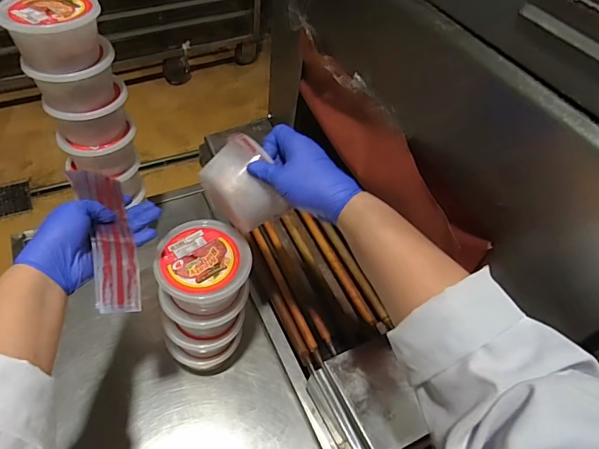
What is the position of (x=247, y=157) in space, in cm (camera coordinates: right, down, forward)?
(-5.9, -7.6, 47.8)

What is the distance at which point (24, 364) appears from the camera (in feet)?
1.04

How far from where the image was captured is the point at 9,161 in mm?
2040

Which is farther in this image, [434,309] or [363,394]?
[363,394]

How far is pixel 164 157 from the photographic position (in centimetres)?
210.4

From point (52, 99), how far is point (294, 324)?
1.609 feet

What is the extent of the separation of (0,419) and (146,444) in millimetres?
369

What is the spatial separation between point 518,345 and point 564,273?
0.19 metres

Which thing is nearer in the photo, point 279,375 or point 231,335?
point 231,335

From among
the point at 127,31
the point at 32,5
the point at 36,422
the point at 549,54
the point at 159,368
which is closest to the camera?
the point at 36,422

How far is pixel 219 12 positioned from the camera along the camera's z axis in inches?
91.77

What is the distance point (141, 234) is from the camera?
0.47 metres

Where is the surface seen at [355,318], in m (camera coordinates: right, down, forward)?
(0.089, 0.151, 0.694)

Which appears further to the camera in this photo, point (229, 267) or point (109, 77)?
point (109, 77)

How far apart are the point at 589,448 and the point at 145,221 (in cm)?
43.1

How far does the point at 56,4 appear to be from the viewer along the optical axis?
1.677ft

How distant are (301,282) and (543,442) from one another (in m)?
0.47

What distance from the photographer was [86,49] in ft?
1.73

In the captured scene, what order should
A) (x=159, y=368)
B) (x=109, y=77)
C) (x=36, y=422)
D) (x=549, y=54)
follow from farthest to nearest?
(x=159, y=368) > (x=109, y=77) > (x=549, y=54) > (x=36, y=422)

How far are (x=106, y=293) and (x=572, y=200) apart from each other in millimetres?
477

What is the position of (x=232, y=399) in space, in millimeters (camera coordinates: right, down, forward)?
(-105, 273, 660)

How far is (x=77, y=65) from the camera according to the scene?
0.53m

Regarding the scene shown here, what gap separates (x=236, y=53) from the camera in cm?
269.5
